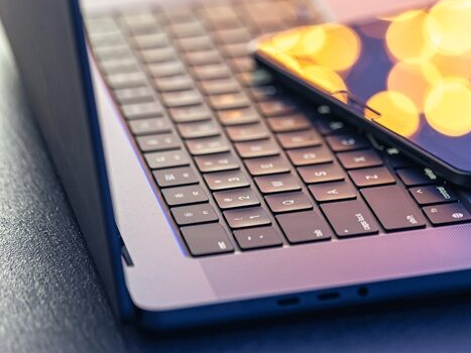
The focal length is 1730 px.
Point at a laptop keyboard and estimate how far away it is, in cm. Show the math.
Position in the image: (252, 132)
Opposite edges: (86, 20), (455, 223)
Apparent span = √((455 − 86)² + (223 − 20)²) = 421 px
True span ≈ 15.5 cm
Depth = focal length × true span ÷ apparent span = 1730 × 15.5 ÷ 421 = 63.7 cm
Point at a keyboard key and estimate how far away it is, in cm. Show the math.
Position in the image: (393, 208)
Opposite edges: (365, 189), (423, 227)
Apparent span = √((423 − 365)² + (227 − 189)²) = 69 px
True span ≈ 2.4 cm
Depth = focal length × true span ÷ apparent span = 1730 × 2.4 ÷ 69 = 60.2 cm
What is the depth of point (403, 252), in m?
0.567
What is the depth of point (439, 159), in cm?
61.0
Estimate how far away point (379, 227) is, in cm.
58.1
